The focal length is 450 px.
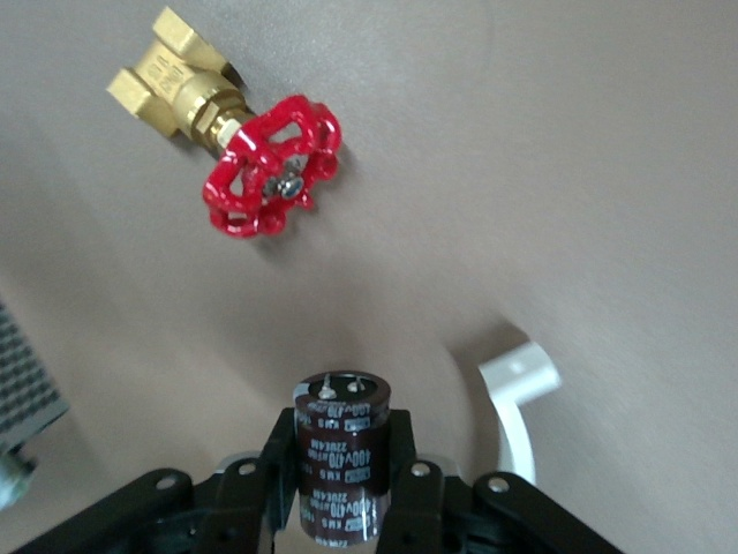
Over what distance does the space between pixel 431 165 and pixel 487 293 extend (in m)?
0.055

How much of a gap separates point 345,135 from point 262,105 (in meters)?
0.033

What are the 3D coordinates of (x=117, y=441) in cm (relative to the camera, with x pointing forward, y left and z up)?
(19.3, 11.1, -7.0)

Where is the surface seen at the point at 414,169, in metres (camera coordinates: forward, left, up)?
(0.169, -0.016, 0.043)

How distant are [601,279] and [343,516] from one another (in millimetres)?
130

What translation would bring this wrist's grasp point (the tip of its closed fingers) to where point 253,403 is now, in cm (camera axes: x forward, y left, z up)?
(2.4, 4.0, 1.1)

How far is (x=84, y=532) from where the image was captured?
0.301 ft

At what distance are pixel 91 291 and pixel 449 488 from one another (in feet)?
0.514

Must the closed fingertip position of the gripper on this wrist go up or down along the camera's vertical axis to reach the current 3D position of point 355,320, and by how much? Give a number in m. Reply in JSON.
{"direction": "up", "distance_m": 0.047}

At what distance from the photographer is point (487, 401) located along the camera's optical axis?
18.7 cm

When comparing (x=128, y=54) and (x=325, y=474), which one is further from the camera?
(x=128, y=54)

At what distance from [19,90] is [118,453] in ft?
0.493

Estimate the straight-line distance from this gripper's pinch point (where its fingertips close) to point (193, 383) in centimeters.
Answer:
7.2

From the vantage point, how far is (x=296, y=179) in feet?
0.463

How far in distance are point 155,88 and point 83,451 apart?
15.7 centimetres

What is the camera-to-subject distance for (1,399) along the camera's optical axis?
16.6 cm

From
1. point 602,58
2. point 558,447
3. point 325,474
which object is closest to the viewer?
point 325,474

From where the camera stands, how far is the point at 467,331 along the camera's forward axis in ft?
0.595

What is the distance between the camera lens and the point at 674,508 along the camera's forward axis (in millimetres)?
197

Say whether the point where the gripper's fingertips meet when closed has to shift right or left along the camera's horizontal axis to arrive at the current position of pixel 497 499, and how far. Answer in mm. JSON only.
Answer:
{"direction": "right", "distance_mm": 40}

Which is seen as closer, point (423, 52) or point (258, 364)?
point (423, 52)

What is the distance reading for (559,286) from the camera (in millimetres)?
177

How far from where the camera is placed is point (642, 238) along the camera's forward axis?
0.568 ft

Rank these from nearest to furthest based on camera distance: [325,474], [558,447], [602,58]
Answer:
1. [325,474]
2. [602,58]
3. [558,447]

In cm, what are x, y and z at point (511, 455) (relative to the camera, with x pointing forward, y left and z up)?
(16.6, -5.2, -6.5)

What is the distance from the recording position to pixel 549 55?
161 millimetres
